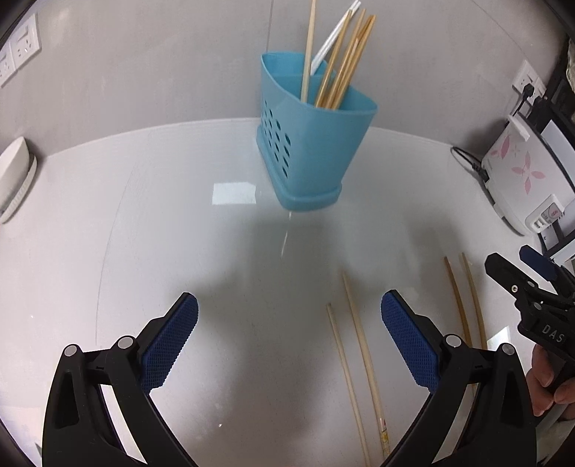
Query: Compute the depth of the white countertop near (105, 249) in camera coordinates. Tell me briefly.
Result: Roughly 20 cm.
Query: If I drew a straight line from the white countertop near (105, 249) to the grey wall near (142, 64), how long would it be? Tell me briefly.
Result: Close to 26 cm.
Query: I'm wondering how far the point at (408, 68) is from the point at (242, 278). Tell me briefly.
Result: Straight line: 39 cm.
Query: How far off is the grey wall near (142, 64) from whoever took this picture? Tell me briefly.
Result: It's 20 cm away.
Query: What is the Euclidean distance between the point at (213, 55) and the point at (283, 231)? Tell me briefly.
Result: Roughly 26 cm.
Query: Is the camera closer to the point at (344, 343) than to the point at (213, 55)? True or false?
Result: True
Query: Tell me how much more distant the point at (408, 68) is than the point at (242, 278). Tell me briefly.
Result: Roughly 4 cm.
